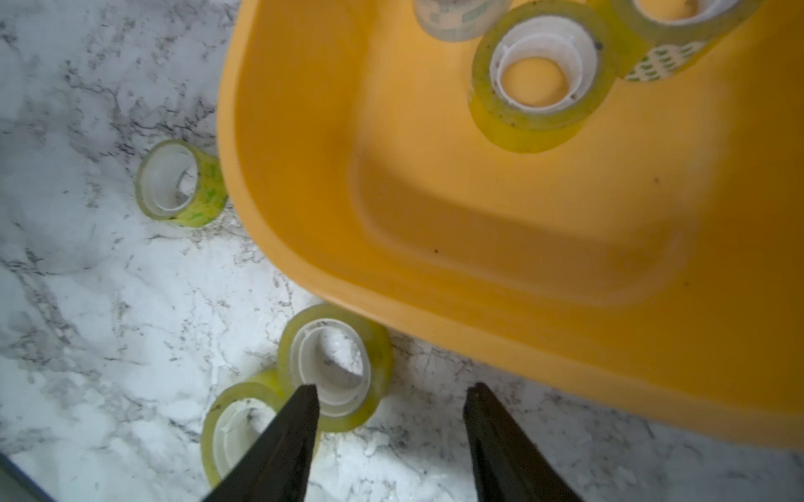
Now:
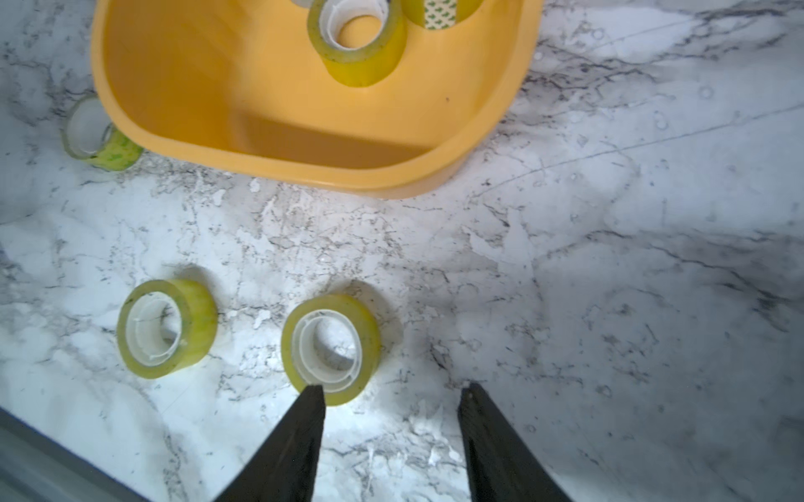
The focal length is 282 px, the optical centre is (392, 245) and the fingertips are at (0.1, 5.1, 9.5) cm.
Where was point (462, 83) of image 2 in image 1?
[685, 163]
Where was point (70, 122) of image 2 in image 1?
[145, 169]
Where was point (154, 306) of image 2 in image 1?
[243, 412]
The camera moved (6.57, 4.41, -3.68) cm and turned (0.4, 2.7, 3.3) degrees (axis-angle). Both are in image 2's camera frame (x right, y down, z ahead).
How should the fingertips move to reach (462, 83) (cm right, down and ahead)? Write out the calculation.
In image 1: (685, 163)
Lens distortion: small
Without the rotation = (685, 163) rotated by (-0.4, -2.7, -3.3) degrees = (653, 153)
Parallax in x = 653 − 462 = 191 px
Pixels from centre = 653 − 392 = 261 px
Depth = (focal length × move right − pixels from centre × move ahead) / parallax = (282 × 6.57 − 261 × (-3.68)) / 191 = (1852.74 − (-960.48)) / 191 = 2813.22 / 191 = 14.7 cm
Right of the camera ≈ 3.6 cm
Down from the camera ≈ -7.9 cm
From the fingertips = (right, down, depth) − fingertips = (3.6, -7.9, 14.7) − (0.1, 5.1, 9.5) = (3.5, -13.0, 5.2) cm
If I closed now, would that point be between the fingertips? no
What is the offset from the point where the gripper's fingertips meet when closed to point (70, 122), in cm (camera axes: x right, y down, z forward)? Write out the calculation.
In image 1: (145, 169)
Lens distortion: small
Without the rotation = (145, 169) rotated by (-0.4, -2.7, -3.3) degrees = (117, 183)
Parallax in y = 183 − 122 = 61 px
Pixels from centre = 183 − 245 = -62 px
Depth = (focal length × move down − pixels from centre × move ahead) / parallax = (282 × 4.41 − (-62) × (-3.68)) / 61 = (1243.62 − 228.16) / 61 = 1015.46 / 61 = 16.6 cm
Right of the camera ≈ -19.1 cm
Down from the camera ≈ -6.8 cm
From the fingertips = (right, down, depth) − fingertips = (-19.1, -6.8, 16.6) − (0.1, 5.1, 9.5) = (-19.2, -11.9, 7.1) cm
If I closed now, would that point be between the fingertips? no
